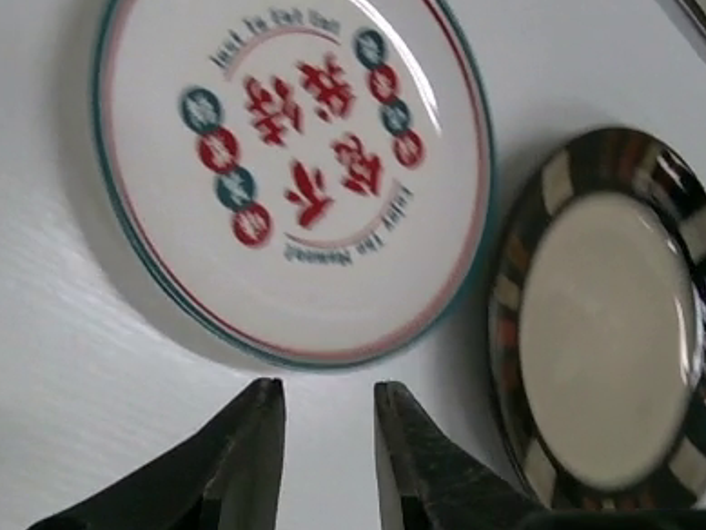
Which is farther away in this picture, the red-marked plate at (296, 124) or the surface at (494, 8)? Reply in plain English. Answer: The surface at (494, 8) is farther.
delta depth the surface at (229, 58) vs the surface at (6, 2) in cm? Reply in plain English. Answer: That's about 4.0 centimetres.
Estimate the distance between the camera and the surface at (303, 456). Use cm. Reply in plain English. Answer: 27.3 centimetres.
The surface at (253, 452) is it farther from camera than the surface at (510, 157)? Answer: Nope.
